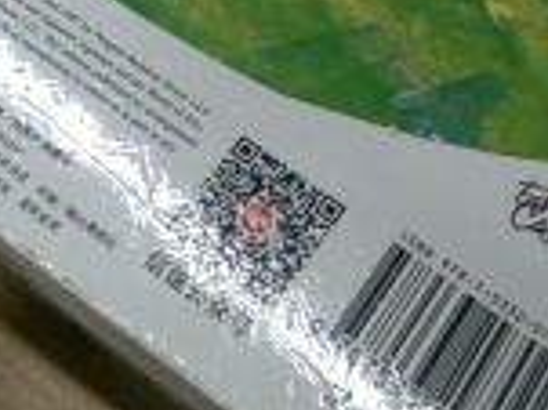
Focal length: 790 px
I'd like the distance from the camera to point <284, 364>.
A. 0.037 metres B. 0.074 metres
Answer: B.
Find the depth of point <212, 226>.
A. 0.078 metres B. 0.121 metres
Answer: A.
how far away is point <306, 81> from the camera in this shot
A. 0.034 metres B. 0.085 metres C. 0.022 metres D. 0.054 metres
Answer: B.
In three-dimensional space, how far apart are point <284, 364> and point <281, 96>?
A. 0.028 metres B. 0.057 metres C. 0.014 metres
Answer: A.
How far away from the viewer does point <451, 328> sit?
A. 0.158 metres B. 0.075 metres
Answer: B.
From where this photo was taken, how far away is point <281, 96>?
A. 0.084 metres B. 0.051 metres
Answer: A.
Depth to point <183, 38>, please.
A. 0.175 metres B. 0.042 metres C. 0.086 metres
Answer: C.
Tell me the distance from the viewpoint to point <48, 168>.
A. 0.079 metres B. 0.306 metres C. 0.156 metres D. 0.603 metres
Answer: A.
